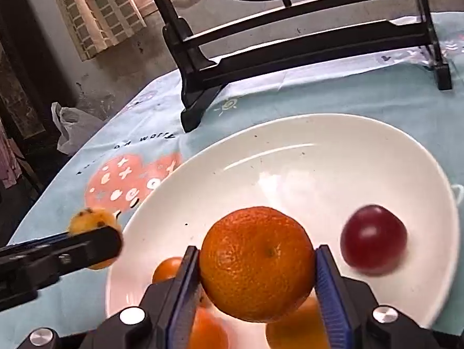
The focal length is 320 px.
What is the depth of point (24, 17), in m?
1.119
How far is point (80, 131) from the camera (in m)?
1.087
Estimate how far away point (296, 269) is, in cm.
10.8
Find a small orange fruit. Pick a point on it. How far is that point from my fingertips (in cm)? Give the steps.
Where the fingertips would meet: at (263, 261), depth ≈ 12.9 cm
Small orange fruit: at (257, 255), depth ≈ 10.7 cm
Forward = object depth - fingertip depth = 10.7 - 12.9 = -2.2 cm
Right of the fingertips ≈ -0.2 cm
Down from the fingertips ≈ -0.9 cm
Total distance = √(forward² + right² + down²) = √((-2.2)² + (-0.2)² + (-0.9)²) = 2.4 cm
